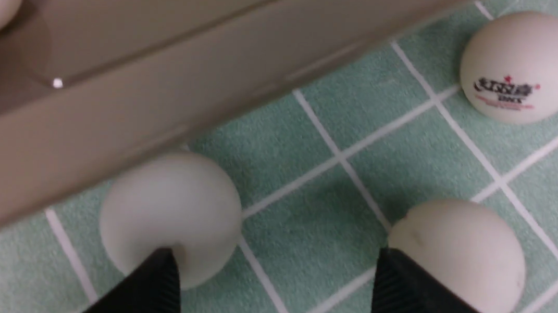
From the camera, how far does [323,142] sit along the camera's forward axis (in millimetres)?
171

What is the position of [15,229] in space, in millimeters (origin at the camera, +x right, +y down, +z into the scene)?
(-80, 22, 141)

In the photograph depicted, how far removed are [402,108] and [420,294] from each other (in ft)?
0.34

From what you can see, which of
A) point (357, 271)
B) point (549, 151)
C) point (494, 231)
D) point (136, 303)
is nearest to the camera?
point (136, 303)

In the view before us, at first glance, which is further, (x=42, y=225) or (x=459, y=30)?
(x=459, y=30)

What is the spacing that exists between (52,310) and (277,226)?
7.2 centimetres

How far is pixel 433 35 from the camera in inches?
7.81

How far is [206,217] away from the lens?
12.4cm

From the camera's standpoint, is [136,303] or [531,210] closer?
[136,303]

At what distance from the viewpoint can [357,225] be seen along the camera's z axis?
0.16 m

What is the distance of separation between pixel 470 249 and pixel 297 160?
0.06 metres

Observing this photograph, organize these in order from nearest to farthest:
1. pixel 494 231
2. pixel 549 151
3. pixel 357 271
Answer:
pixel 494 231 < pixel 357 271 < pixel 549 151

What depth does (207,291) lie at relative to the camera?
0.475ft

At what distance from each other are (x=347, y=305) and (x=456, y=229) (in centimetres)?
4.4

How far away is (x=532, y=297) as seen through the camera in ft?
0.54

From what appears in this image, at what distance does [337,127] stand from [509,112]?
0.198 ft

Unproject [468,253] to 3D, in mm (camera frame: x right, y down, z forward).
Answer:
(51, 26, 128)

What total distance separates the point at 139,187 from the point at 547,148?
15.8 centimetres

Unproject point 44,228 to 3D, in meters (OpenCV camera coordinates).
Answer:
(-0.072, 0.022, 0.143)

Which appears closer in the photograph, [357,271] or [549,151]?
[357,271]

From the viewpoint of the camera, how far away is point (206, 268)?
125 millimetres

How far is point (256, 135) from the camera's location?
167mm

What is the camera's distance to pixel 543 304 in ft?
0.54
